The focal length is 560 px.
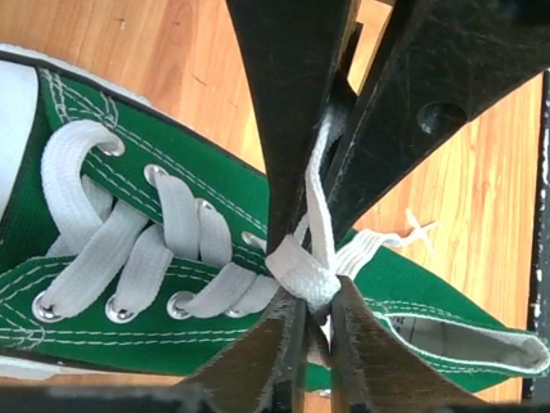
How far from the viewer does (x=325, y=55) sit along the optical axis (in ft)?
0.291

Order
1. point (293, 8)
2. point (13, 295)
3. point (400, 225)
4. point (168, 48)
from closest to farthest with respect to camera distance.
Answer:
1. point (293, 8)
2. point (13, 295)
3. point (168, 48)
4. point (400, 225)

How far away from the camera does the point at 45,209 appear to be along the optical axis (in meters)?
0.148

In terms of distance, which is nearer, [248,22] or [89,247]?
[248,22]

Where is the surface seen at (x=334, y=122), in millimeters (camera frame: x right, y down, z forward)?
(12, -16, 108)

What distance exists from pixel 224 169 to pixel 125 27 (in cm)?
6.9

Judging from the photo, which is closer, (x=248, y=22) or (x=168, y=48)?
(x=248, y=22)

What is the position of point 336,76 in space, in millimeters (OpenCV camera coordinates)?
(11, -23, 100)

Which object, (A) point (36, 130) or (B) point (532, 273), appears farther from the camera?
(B) point (532, 273)

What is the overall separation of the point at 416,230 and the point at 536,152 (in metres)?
0.145

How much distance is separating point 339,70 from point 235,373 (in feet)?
0.181

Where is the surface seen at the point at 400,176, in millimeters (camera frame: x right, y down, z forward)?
(25, -6, 110)

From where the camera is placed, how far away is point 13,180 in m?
0.145

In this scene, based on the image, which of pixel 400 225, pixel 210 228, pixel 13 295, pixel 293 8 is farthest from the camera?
pixel 400 225

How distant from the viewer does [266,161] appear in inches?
4.67

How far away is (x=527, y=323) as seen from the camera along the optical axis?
35.0 cm

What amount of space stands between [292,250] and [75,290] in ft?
0.183

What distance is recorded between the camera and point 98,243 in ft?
0.481

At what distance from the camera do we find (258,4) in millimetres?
82

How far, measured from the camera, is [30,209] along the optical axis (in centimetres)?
14.6

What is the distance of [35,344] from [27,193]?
0.039m

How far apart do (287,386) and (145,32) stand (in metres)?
0.175

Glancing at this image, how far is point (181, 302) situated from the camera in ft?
0.529
